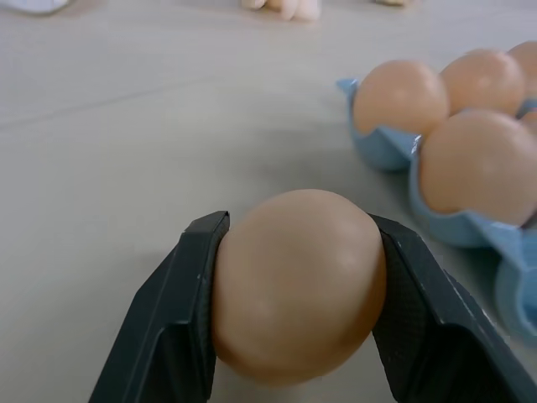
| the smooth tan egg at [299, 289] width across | 4 cm |
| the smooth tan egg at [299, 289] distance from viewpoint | 7 cm |
